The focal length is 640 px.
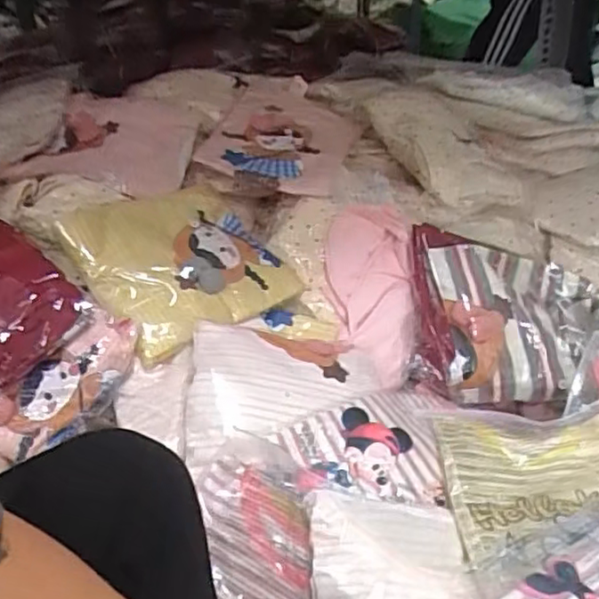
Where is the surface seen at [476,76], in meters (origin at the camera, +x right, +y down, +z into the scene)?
(0.320, -0.404, 1.164)

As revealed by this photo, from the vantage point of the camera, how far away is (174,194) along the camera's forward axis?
0.886 m

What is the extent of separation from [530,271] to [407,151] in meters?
0.303

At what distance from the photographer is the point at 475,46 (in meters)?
1.978

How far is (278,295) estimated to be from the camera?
2.784 ft

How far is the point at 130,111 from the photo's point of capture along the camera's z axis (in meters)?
0.966

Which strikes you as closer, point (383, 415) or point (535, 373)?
point (383, 415)

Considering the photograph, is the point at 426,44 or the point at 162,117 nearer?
the point at 162,117

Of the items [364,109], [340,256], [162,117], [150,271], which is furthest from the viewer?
[364,109]

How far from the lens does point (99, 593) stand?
0.355m

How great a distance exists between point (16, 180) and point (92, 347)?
0.287 m

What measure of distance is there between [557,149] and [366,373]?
1.982ft

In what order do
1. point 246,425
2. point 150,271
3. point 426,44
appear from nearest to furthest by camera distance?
point 246,425 → point 150,271 → point 426,44

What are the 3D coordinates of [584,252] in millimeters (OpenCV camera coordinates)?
(421, -70, 950)

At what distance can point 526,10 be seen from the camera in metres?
1.970

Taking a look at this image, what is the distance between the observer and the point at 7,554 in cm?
32.5

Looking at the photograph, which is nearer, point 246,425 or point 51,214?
point 246,425

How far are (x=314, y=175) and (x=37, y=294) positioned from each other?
1.425 feet

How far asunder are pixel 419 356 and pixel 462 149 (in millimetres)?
417

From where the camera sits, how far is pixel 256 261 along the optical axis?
2.847 ft

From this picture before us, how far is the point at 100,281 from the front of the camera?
30.40 inches

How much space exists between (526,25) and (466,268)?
148.2 centimetres

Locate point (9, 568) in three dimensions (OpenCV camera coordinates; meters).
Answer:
(-0.147, 0.136, 0.326)
